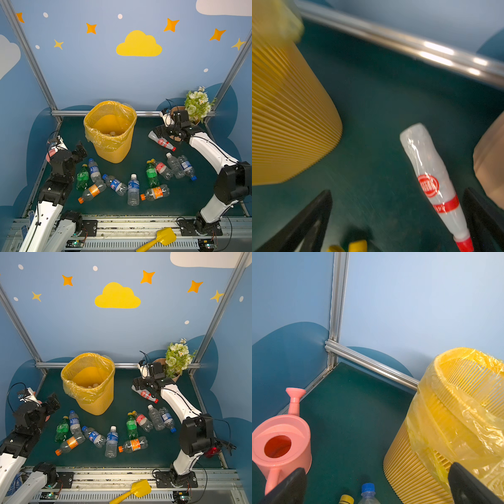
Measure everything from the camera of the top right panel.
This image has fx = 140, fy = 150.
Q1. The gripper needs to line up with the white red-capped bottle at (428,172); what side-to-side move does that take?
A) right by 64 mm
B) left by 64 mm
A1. A) right by 64 mm

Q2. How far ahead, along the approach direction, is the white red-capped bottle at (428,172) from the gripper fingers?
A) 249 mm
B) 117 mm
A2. B) 117 mm

